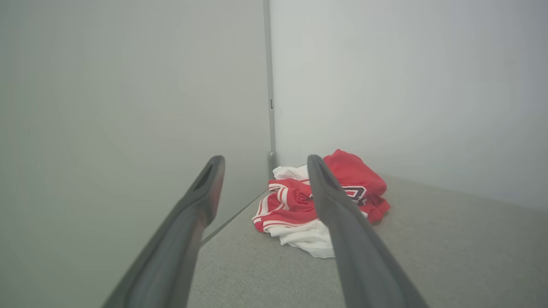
what is distance of pixel column 479, row 235 to the camera
[centimeters] Just the number.

30.2

If you stretched a string from pixel column 54, row 42 straight to pixel column 79, row 273, how long would it be? [centimeters] Just the number.

46.5

How far from the camera would you say pixel column 418, row 195 is? [centimeters] Just the number.

41.0

So how far is pixel column 41, row 210 from pixel column 448, row 29? [centimeters] Just the number.

96.6

distance from camera to pixel column 54, row 42? [centimeters] Just the number.

33.4

Tell me the distance from the camera to pixel column 448, row 29. [centimeters] Just the number.

49.4

